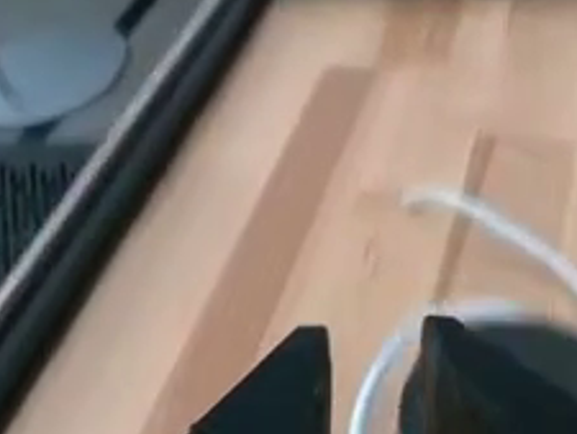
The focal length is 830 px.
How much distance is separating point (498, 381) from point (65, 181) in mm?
657

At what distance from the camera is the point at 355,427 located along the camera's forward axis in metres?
0.269

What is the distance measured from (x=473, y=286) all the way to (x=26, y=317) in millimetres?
171

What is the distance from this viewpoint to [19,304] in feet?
1.069

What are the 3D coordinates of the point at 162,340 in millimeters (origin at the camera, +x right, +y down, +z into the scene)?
(-48, 48, 322)

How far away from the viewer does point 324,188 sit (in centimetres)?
36.7

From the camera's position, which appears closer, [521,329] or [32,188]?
[521,329]

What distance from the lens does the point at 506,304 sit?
0.303m

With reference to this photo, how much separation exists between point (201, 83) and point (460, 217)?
157 mm

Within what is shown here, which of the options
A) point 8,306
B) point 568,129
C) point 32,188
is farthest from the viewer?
point 32,188

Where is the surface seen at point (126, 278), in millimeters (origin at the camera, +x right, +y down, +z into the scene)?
(-68, 26, 350)

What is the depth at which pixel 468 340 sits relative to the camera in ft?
0.316

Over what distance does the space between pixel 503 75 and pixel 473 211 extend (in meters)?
0.096

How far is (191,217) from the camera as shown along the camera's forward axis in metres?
0.369

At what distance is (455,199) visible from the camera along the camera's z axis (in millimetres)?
342

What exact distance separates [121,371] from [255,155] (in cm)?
12.5

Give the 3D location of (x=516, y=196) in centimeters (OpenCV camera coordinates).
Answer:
(9.4, -0.8, 34.1)

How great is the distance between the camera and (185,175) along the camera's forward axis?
0.390 meters

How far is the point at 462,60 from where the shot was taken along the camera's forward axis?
1.362ft

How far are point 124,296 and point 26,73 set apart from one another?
171.0 centimetres

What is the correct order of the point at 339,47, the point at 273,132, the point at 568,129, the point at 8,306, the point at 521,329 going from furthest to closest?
the point at 339,47, the point at 273,132, the point at 568,129, the point at 8,306, the point at 521,329

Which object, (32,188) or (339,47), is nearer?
(339,47)
